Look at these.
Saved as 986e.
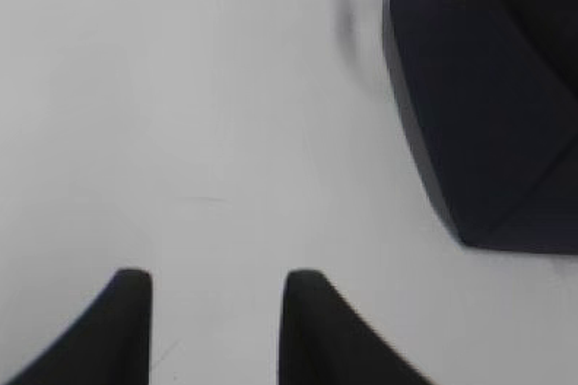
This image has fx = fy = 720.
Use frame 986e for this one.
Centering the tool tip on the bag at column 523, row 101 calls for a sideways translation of 15.1 cm to the right.
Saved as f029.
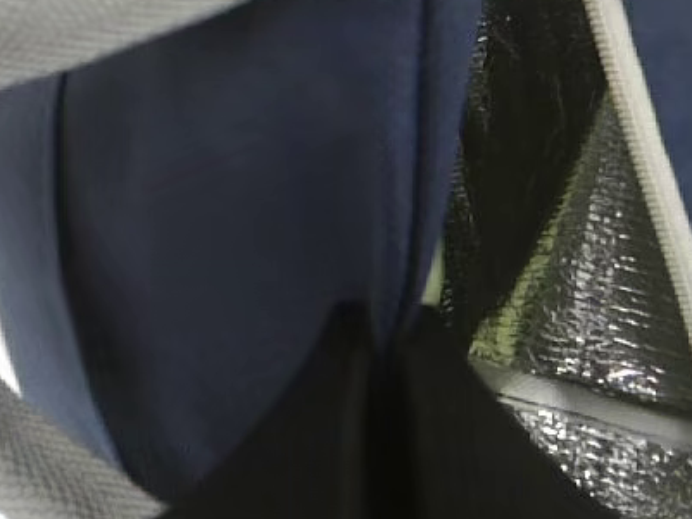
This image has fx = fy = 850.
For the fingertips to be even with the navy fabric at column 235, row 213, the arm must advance 2.0 cm.
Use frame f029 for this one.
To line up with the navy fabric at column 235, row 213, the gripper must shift left.
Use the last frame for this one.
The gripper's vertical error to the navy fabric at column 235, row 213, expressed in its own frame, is 1.9 cm up.
